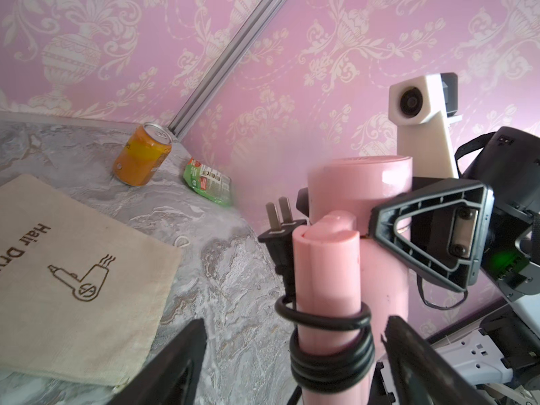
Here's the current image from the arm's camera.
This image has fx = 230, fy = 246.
Given the folded handle at (325,267) and the orange can at (141,156), return the one closer to the camera. -> the folded handle
How far off is the folded handle at (325,267) from the orange can at (141,156)? A rough figure will do. Don't use digits. -> four hundred forty-eight millimetres
